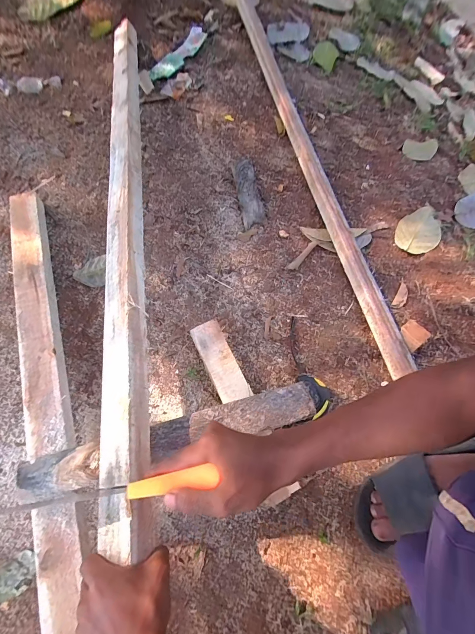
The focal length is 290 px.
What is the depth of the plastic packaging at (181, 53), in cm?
90.7
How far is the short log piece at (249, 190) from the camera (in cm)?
72.9
